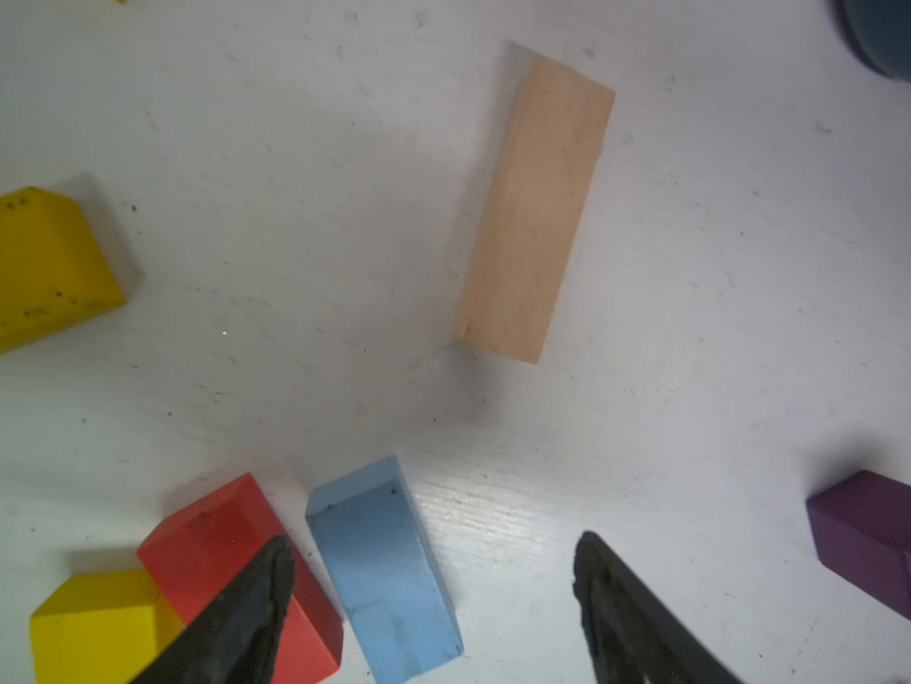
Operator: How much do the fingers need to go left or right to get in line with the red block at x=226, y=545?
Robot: 2 in left
